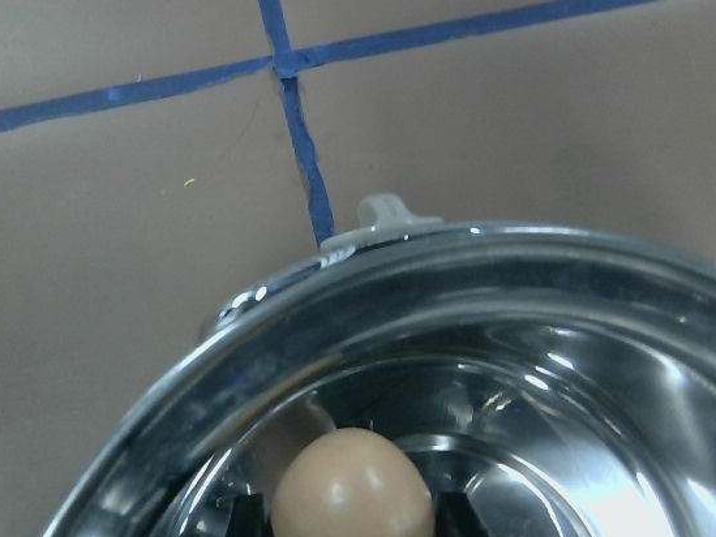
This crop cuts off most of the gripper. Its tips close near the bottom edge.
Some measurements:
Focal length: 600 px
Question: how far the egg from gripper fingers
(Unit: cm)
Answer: 3.1

